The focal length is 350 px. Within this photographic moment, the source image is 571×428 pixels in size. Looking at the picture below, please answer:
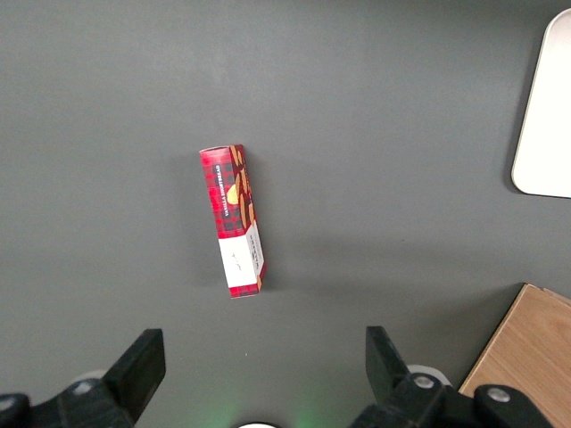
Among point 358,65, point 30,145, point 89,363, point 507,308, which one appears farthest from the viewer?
point 89,363

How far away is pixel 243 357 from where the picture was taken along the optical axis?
634 mm

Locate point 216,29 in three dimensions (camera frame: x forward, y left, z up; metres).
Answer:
(0.512, 0.107, 0.281)

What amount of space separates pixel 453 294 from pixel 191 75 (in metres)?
0.56

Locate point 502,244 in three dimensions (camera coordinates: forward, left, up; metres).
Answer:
(0.576, -0.360, -0.044)

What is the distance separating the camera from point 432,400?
94mm

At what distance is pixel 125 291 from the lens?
0.61 meters

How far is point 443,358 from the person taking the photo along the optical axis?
0.62m

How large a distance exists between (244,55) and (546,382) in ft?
2.07

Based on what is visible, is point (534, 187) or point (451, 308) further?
point (451, 308)

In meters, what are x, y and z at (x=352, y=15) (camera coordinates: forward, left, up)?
(0.504, -0.095, 0.298)

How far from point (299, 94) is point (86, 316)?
54.1 centimetres

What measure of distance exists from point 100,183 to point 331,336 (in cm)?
47.6

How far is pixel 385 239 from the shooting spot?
579mm

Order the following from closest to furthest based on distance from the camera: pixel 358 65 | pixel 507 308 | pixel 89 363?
pixel 358 65
pixel 507 308
pixel 89 363

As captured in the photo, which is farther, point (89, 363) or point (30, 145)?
point (89, 363)

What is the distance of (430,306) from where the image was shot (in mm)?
604

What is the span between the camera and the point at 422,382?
101 millimetres

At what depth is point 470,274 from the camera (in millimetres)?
589

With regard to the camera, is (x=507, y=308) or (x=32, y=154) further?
(x=507, y=308)

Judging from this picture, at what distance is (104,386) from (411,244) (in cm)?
54.2

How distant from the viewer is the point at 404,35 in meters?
0.51

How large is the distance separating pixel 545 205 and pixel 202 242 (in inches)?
22.43
